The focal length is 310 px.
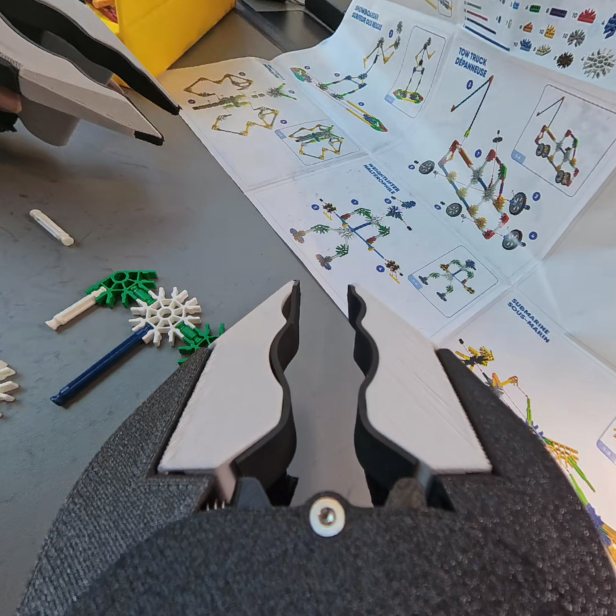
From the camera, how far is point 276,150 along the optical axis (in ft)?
0.968

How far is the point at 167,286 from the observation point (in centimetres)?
20.4

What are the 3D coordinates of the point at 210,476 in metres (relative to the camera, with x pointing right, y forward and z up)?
(-0.019, 0.062, -0.034)

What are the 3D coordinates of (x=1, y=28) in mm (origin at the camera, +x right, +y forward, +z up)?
(-147, 165, 135)

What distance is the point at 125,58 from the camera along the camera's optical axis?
199 mm

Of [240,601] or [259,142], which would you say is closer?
[240,601]

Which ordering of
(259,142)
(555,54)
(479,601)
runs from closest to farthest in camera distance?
1. (479,601)
2. (555,54)
3. (259,142)

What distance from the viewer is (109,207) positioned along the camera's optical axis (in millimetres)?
230

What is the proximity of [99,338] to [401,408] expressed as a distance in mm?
174

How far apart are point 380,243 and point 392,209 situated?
4.6cm

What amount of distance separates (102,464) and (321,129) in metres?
0.340

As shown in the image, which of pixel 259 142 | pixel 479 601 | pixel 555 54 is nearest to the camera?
pixel 479 601

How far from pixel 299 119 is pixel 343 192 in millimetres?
107

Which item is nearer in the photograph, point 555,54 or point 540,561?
point 540,561

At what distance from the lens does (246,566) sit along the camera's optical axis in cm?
4.5

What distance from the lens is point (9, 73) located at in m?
0.164

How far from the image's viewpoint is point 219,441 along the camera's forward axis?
0.069 meters

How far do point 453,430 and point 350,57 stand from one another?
1.501ft

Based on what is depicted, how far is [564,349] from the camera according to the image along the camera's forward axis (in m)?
0.224

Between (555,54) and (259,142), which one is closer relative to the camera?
(555,54)

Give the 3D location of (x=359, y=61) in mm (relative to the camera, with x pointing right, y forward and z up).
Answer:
(63, 377, 295)

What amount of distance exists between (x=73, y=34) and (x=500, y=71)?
29.5cm

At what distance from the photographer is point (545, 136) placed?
0.738ft
